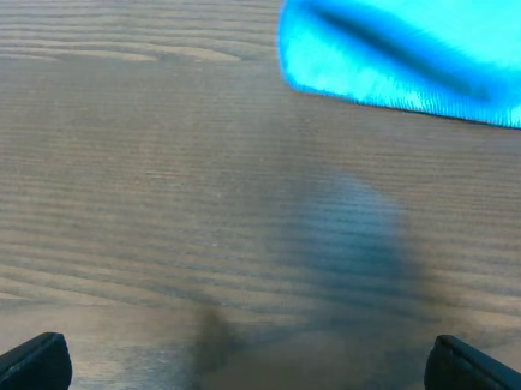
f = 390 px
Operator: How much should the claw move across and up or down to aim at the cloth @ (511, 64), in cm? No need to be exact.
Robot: I'd say 17 cm to the right and 5 cm up.
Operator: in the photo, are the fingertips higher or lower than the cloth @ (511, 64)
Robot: The fingertips are lower in the photo.
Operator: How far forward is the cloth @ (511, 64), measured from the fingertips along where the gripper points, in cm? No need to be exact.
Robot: Looks like 19 cm.
